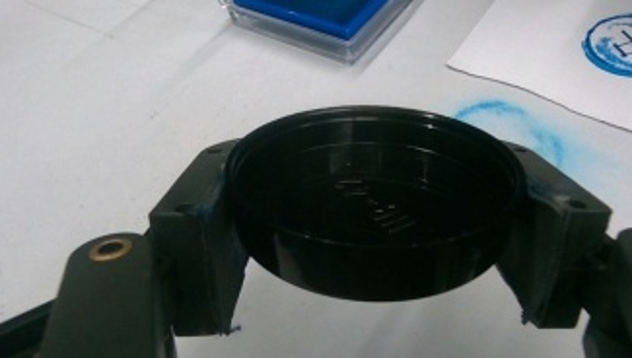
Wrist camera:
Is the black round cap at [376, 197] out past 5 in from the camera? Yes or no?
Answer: no
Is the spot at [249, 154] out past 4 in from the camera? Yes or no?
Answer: no
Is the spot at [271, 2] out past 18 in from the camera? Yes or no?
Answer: no
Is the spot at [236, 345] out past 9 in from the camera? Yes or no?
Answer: no
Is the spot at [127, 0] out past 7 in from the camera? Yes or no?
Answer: yes
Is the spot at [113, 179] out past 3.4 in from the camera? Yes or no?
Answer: yes
